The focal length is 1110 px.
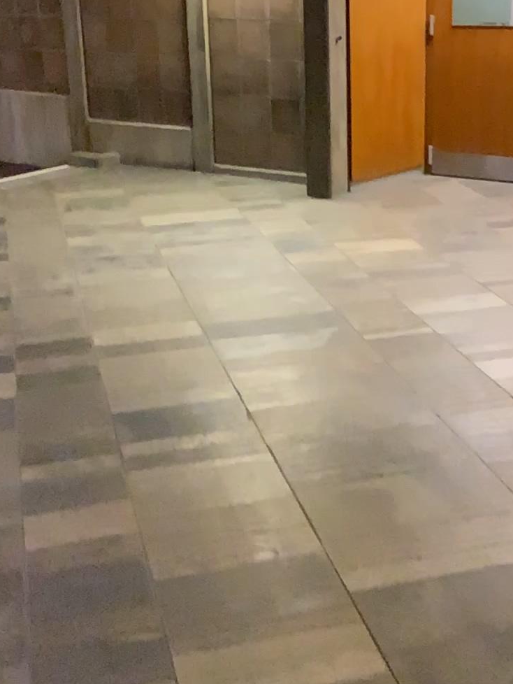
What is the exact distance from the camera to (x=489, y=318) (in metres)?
4.62

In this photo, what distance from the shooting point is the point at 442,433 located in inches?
140

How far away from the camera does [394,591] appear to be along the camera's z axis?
2732 mm

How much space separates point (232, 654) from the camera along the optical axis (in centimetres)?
253

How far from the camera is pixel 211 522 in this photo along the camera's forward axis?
307 centimetres

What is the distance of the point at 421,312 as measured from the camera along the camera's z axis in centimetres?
469

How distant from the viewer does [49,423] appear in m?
3.75

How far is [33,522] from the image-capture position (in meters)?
3.12

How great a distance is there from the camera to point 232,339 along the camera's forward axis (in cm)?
442
